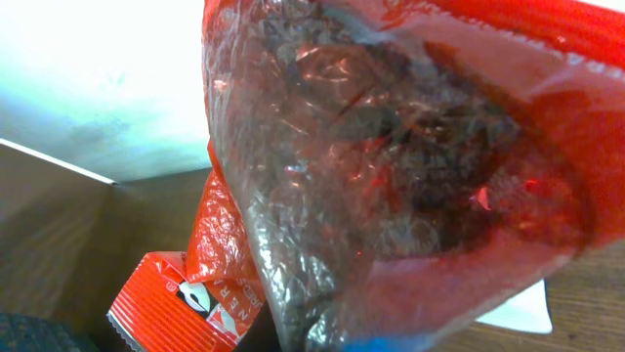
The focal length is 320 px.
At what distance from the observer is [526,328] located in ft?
0.56

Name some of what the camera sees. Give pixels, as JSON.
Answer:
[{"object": "bag", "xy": [391, 147]}]

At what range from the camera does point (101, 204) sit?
64.8cm

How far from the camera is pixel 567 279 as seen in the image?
0.17 metres

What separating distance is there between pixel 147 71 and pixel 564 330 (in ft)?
1.16

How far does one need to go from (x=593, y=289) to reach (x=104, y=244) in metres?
0.72

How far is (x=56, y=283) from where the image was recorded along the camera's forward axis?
21.41 inches

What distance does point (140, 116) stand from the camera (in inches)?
15.03

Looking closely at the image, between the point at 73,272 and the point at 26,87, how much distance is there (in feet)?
1.18

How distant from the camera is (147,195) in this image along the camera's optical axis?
0.59 meters

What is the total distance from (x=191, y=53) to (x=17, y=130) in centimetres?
44.2

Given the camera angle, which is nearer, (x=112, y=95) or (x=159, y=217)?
(x=112, y=95)

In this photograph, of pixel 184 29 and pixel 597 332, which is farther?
pixel 184 29

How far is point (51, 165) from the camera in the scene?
593 mm

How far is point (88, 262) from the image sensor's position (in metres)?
0.59

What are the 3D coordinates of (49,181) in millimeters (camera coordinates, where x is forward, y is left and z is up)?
(583, 484, -12)

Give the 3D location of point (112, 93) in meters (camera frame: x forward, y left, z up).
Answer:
(0.342, 0.214, 0.089)

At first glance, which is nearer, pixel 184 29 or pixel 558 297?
pixel 558 297
